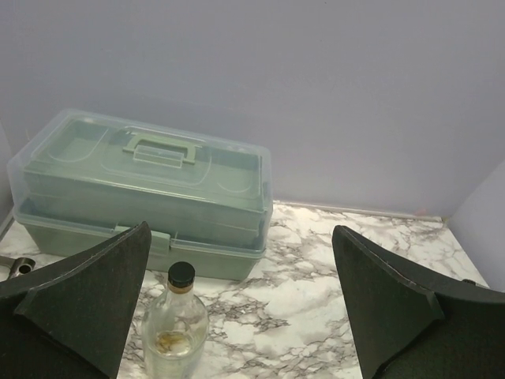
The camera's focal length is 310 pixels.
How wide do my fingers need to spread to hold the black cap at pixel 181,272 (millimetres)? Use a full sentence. Measured across, the black cap at pixel 181,272 comes to 27 millimetres.
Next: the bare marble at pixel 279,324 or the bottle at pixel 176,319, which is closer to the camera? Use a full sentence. Looking at the bare marble at pixel 279,324 and the bottle at pixel 176,319, what sits nearer the lens is the bottle.
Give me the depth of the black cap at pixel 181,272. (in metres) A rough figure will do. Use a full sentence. The z-distance from the camera to the black cap at pixel 181,272 is 0.33 metres.
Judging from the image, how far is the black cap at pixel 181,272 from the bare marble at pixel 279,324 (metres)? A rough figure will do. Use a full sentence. Measured point to point, the black cap at pixel 181,272 and the bare marble at pixel 279,324 are 0.32 metres apart.
